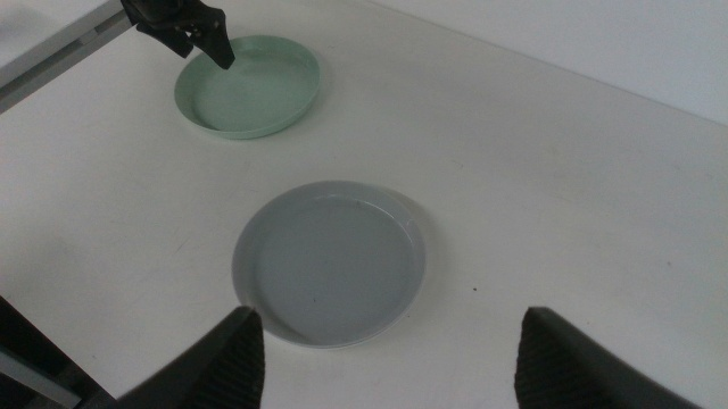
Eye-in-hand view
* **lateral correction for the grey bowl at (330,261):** left
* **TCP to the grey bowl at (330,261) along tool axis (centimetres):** 35.2
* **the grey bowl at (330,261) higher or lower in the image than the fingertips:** higher
